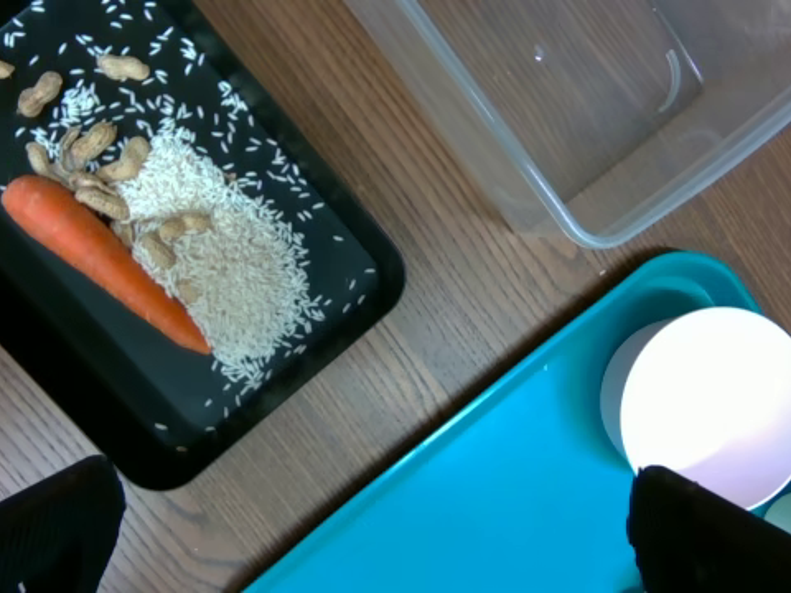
Of the carrot near (55, 219) and the cup near (707, 396), the one closer to the gripper's fingertips is the carrot.
Compared with the jaws, the black tray near (117, 376) is off to the left.
